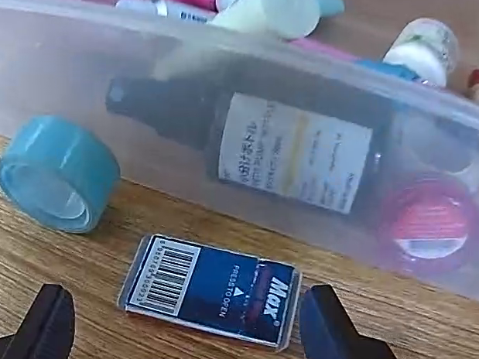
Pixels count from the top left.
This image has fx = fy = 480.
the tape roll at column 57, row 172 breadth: 3.6 cm
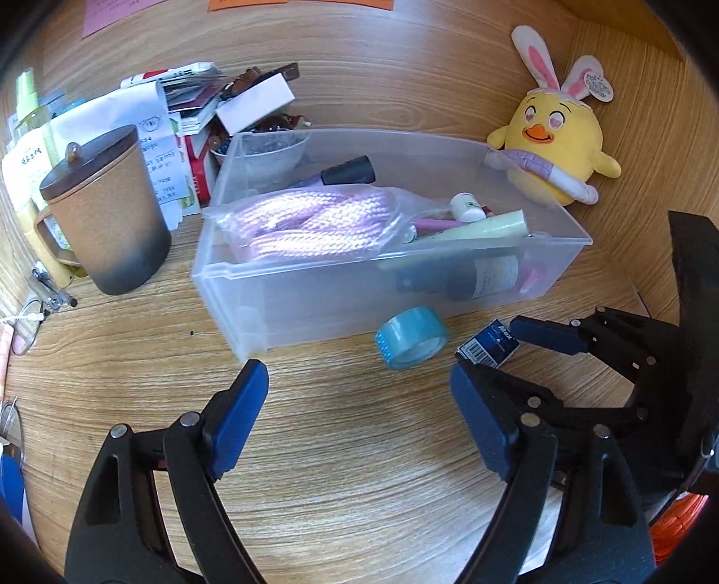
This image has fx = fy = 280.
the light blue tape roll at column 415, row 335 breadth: 3.6 cm
